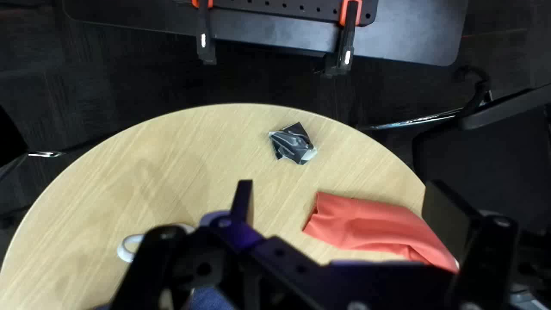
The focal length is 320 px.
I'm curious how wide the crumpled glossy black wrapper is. 6.5 cm
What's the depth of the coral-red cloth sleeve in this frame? 58.9 cm
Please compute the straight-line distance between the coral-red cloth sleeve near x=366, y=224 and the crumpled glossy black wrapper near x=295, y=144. 20.6 cm
